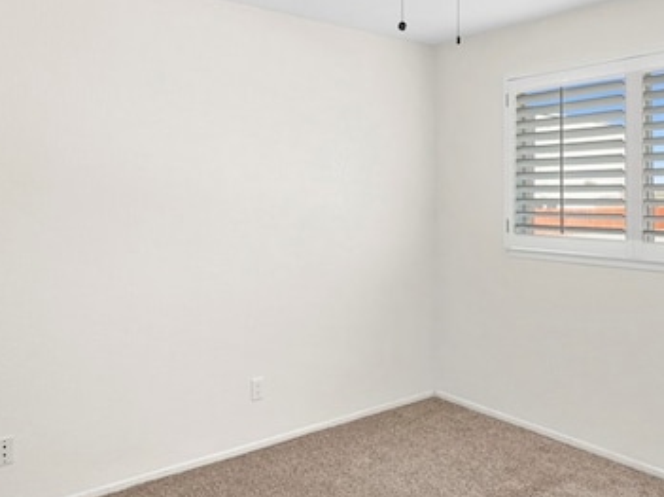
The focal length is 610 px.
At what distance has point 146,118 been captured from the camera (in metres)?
2.97

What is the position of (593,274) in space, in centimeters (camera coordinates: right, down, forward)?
(143, 14, 338)

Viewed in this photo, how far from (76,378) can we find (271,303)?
1.08 metres

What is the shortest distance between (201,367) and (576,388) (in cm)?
206

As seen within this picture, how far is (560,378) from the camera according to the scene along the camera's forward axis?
3582 mm

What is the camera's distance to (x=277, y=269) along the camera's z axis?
3525 mm

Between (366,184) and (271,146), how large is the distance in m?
0.75

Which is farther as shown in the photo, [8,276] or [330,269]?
[330,269]

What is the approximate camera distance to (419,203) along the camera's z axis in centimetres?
420

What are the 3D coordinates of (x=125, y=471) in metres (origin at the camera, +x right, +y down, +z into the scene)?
(-0.98, 1.05, 3.06)

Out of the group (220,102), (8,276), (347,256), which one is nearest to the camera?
(8,276)

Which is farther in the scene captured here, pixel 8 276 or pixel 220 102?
pixel 220 102

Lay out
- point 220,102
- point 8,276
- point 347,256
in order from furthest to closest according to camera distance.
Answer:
point 347,256 → point 220,102 → point 8,276

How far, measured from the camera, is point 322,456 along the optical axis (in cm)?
340

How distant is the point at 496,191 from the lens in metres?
3.85

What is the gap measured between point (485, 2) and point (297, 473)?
2.63 meters

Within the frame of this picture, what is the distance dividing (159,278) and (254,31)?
1.43m

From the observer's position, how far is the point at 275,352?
140 inches

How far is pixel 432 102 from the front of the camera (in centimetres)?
420

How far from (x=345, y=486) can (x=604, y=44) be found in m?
2.64

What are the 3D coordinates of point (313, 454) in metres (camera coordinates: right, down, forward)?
(-0.10, 1.09, 3.43)

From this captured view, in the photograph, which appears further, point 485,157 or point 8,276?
point 485,157

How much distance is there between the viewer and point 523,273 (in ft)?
12.3
